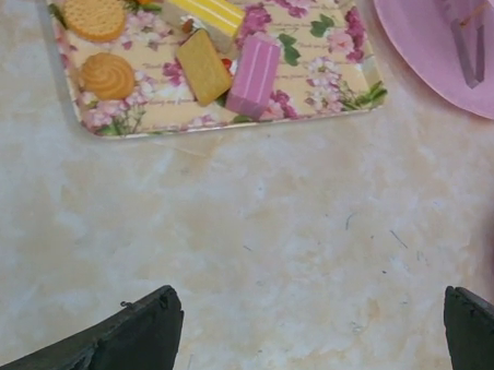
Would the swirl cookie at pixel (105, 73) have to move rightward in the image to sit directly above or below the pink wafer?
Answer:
Yes
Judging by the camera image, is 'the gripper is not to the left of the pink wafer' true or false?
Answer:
True
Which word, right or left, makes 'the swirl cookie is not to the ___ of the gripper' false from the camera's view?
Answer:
Left
